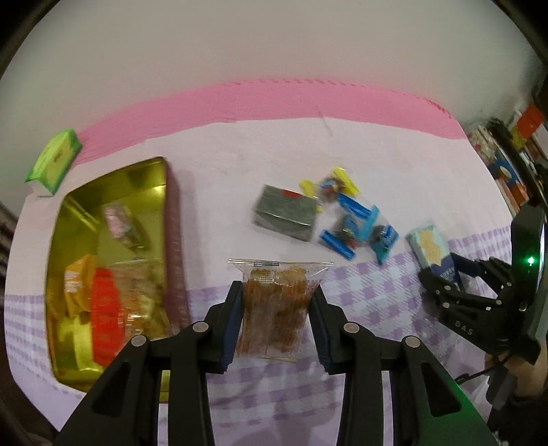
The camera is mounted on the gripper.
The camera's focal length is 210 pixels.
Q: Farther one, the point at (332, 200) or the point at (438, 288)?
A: For the point at (332, 200) versus the point at (438, 288), the deeper object is the point at (332, 200).
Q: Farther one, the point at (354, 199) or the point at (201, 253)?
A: For the point at (354, 199) versus the point at (201, 253), the deeper object is the point at (354, 199).
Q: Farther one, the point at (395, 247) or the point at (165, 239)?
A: For the point at (395, 247) versus the point at (165, 239), the deeper object is the point at (395, 247).
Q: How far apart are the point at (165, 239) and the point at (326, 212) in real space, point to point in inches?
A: A string stretched from the point at (165, 239) to the point at (326, 212) would measure 6.5 inches.
